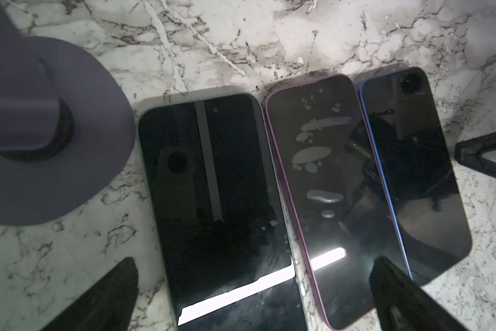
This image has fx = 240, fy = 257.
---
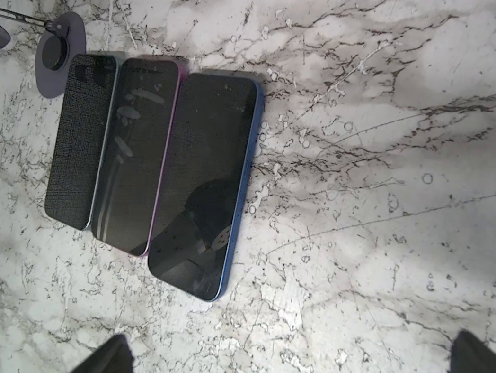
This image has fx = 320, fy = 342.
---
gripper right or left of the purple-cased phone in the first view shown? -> left
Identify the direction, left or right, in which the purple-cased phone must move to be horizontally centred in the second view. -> right
